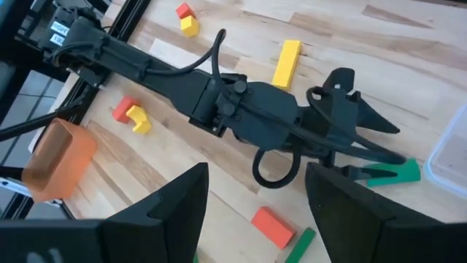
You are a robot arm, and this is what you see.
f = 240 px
Question: Am I closer to the green block at (297, 253) or to the yellow block at (290, 50)?
Answer: the green block

